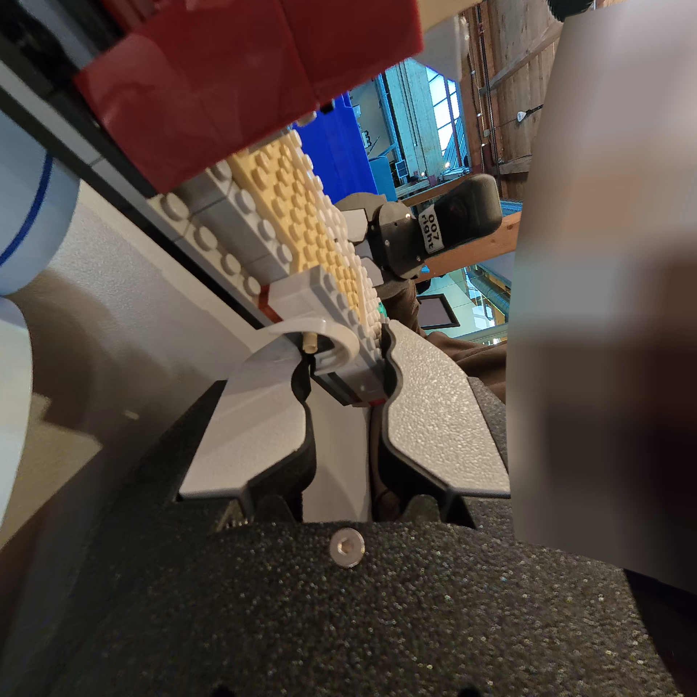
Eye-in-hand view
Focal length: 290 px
Q1. Could you work out the distance between point x=26, y=93 and point x=293, y=492, in meters?
A1. 0.085 m

Q2. What's the distance to point x=278, y=314 from the camera position, in meters?
A2. 0.082 m

Q3. What is the depth value of point x=26, y=93, in meters?
A3. 0.040 m

Q4. Checking: how far is point x=31, y=621 from my camera right now, in meters?
A4. 0.063 m

Q5. At what distance from the camera does point x=498, y=520 appear, in meters?
A5. 0.057 m

Q6. Would you say point x=477, y=75 or point x=293, y=492 is farther from the camera?
A6. point x=477, y=75

Q7. Give me the range from the camera to point x=494, y=5. I need it in meters.
A7. 4.264 m

